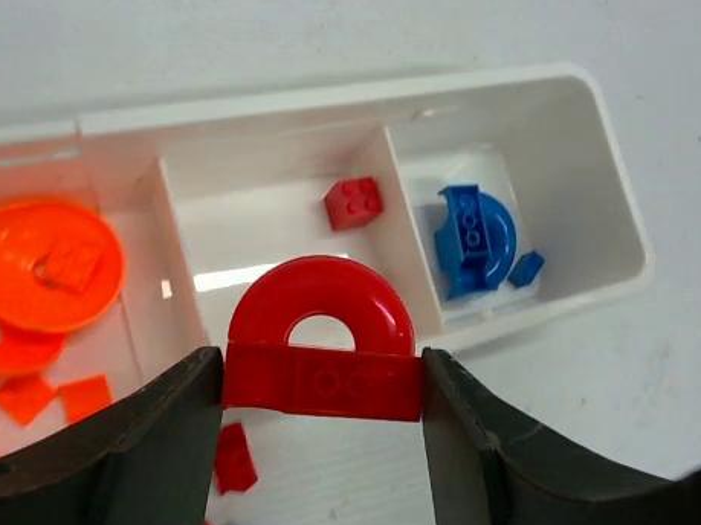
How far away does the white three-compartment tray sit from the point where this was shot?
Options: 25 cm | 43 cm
25 cm
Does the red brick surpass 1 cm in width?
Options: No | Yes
Yes
